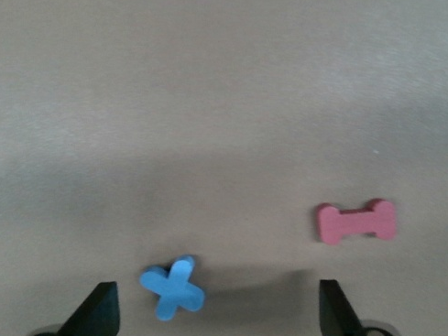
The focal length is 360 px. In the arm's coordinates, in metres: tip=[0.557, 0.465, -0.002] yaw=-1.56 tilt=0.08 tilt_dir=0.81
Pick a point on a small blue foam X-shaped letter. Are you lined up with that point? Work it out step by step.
Small blue foam X-shaped letter: pixel (176, 291)
Going straight down, the gripper lands at: (219, 287)
Offset right in the picture ≈ -0.019 m
Offset up in the picture ≈ 0.001 m
Picture right, in the arm's axes = (cos(yaw), sin(yaw)) = (cos(-1.56), sin(-1.56)) = (0.011, -1.000)
Picture up, in the arm's axes = (-sin(yaw), cos(yaw)) = (1.000, 0.011)
Move = offset right · picture right + offset up · picture up = -0.019 · (0.011, -1.000) + 0.001 · (1.000, 0.011) = (0.001, 0.019) m
Goal = tip + move = (0.557, 0.465) + (0.001, 0.019) = (0.558, 0.484) m
Length of the move = √(0.001² + 0.019²) = 0.019 m
Lined up (within 0.02 m)? 0.019 < 0.02, so yes
